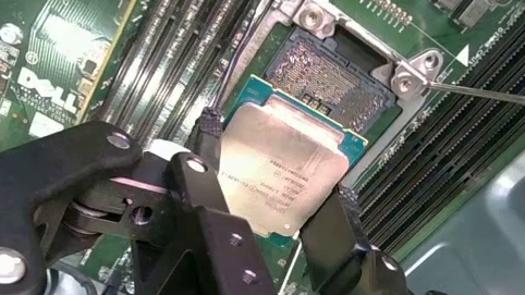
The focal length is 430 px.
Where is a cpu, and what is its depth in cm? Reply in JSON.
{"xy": [285, 162], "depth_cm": 14.2}
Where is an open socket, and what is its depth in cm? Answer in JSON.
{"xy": [331, 65], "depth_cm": 17.2}
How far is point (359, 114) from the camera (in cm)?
18.3
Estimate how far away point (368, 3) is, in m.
0.162
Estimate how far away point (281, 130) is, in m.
0.137
